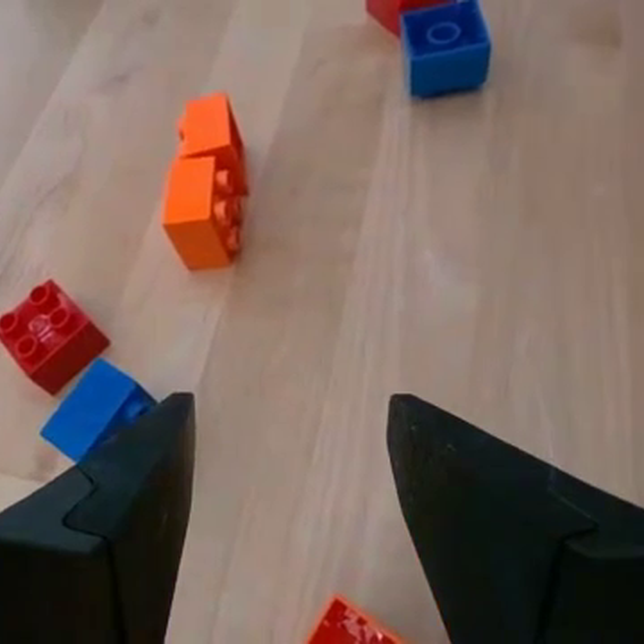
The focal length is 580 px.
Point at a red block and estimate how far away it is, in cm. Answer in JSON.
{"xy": [50, 338], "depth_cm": 22.1}
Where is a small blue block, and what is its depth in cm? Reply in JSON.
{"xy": [108, 401], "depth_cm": 18.7}
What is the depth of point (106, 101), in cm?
31.4
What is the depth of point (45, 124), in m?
0.32
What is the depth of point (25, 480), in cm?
21.5
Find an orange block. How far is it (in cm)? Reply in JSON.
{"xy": [203, 199], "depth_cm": 21.9}
